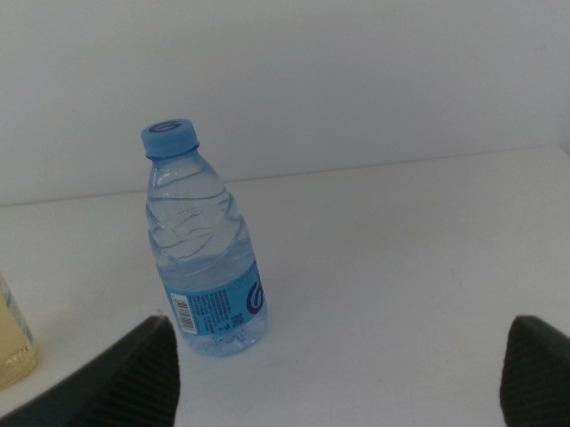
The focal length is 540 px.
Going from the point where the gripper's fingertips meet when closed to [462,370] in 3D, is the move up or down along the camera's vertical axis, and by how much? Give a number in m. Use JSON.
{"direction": "down", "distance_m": 0.070}

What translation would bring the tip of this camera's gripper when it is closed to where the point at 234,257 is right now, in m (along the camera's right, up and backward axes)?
(-0.046, 0.002, -0.239)

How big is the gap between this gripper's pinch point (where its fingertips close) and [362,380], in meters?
0.245

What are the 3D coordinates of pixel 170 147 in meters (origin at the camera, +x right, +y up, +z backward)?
(-0.068, 0.039, -0.322)

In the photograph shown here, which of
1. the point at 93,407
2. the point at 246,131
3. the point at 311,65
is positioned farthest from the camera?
the point at 246,131

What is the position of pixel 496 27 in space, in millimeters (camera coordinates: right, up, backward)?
(218, 191, -545)

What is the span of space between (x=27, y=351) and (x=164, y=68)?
334 mm

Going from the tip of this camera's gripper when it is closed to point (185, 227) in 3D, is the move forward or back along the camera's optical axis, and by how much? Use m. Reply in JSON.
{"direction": "forward", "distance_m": 0.222}

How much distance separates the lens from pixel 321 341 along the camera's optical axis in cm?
38.6

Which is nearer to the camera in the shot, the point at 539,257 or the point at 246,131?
the point at 539,257

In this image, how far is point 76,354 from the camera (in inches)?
16.55

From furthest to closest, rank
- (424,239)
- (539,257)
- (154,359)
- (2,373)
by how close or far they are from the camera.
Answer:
(424,239) > (539,257) > (2,373) > (154,359)

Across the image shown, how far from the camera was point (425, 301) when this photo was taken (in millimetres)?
406

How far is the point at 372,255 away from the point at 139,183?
0.345 meters

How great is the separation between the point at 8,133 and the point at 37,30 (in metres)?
0.140

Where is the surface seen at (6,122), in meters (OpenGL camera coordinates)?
(-0.331, 0.108, -0.662)

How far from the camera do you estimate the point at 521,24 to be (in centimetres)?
54.0

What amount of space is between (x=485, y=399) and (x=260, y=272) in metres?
0.220

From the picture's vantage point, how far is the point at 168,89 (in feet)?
2.028

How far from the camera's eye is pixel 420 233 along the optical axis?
0.493 metres

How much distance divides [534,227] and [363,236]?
153 millimetres

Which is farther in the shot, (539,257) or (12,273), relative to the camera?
(12,273)

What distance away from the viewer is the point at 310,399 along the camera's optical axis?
0.340 meters

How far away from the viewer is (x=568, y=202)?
0.502 metres

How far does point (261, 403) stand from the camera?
0.344 metres

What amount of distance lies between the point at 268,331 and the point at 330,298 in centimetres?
5.8

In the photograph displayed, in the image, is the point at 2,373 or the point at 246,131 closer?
the point at 2,373
